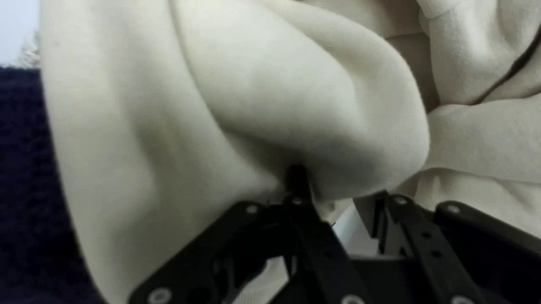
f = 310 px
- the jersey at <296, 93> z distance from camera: 120 millimetres
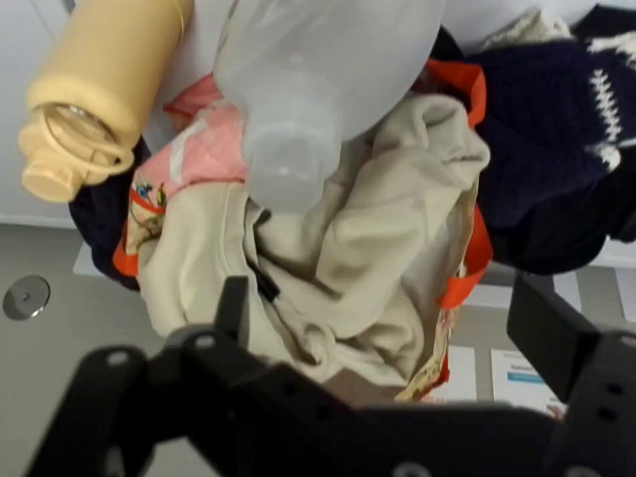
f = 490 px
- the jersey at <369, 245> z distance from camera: 413 millimetres
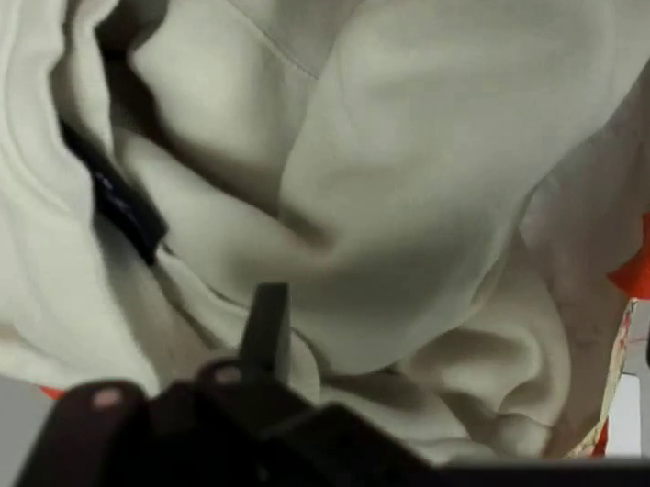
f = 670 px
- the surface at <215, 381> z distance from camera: 113 millimetres
